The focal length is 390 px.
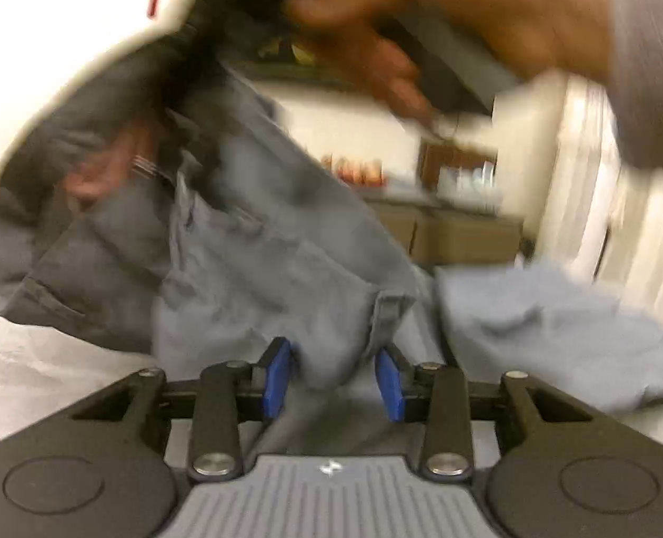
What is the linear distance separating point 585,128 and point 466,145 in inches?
28.16

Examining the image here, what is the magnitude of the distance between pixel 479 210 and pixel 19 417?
170.9 centimetres

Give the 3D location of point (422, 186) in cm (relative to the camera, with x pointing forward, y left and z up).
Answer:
(170.4, -41.0, 37.0)

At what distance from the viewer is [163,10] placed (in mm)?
1475

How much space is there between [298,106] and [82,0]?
4.435 ft

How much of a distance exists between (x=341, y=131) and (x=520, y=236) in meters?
0.975

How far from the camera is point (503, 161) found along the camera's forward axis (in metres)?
1.932

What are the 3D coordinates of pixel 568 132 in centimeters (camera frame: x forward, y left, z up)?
(185.4, -136.1, 77.2)

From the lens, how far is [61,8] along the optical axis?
1350mm

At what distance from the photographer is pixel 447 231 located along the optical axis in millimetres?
1593

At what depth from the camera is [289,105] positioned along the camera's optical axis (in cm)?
170.7

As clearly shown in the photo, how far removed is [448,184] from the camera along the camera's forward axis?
1667mm

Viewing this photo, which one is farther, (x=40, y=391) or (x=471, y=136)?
(x=471, y=136)

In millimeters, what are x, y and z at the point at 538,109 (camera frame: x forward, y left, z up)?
(1835, -1155, 884)

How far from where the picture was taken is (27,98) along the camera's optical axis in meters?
1.503

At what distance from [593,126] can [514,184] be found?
22.85 inches

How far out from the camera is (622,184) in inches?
62.41

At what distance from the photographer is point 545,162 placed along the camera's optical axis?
1.955 metres

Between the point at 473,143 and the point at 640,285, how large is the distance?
128.1 cm
